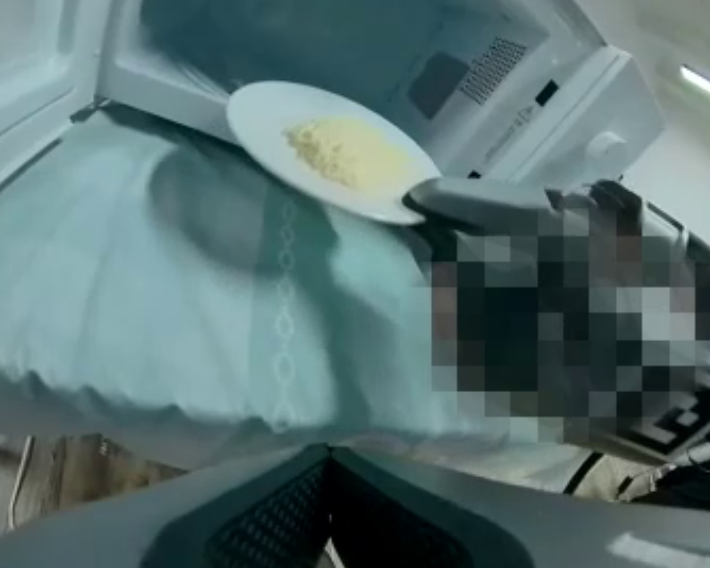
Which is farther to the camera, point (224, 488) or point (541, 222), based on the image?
point (541, 222)

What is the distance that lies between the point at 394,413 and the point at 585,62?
0.308 meters

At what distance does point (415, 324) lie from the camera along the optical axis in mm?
247

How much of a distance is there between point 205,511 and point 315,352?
0.395 ft

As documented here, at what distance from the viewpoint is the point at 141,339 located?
12.6 centimetres

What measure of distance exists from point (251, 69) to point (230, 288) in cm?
27.3

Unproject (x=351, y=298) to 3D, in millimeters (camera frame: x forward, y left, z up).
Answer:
(222, 2, -10)

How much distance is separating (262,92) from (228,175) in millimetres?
73

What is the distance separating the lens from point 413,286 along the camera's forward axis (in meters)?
0.280

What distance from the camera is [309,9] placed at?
326 mm

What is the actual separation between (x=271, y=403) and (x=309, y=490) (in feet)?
0.215

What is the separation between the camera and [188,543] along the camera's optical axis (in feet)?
0.149

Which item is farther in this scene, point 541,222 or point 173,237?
point 173,237

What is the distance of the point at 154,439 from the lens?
130mm

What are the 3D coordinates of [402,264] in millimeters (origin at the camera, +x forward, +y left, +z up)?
(293, -44, 18)

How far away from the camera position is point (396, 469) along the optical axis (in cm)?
8.5

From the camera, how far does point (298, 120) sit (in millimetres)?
201

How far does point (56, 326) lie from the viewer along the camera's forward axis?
0.343 ft

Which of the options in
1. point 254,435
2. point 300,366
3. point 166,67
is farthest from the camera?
point 166,67

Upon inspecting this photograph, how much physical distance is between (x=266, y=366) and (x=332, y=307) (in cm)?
6.6

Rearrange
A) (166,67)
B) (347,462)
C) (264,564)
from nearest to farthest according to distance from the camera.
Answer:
(264,564) < (347,462) < (166,67)

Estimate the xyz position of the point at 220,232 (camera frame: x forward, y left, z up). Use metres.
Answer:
(0.194, 0.086, 0.033)

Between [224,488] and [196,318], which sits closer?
[224,488]
